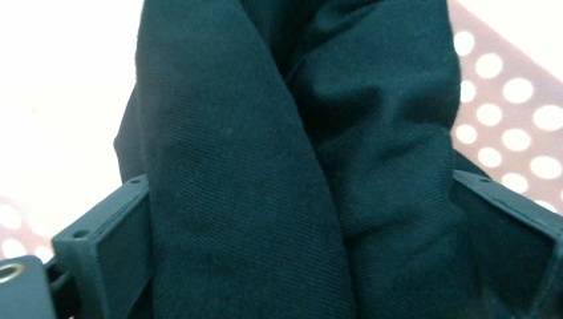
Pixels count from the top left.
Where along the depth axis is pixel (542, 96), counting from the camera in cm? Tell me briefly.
In this image, the depth of pixel (542, 96) is roughly 10.9cm.
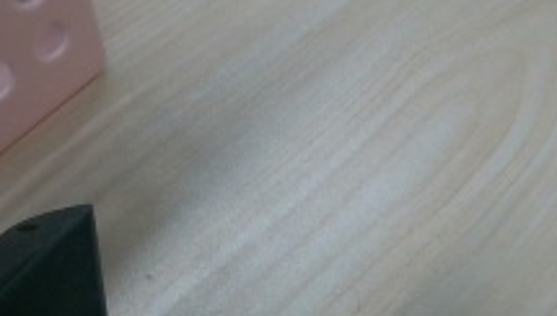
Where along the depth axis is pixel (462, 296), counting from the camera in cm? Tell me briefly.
In this image, the depth of pixel (462, 296) is roughly 11.9cm.
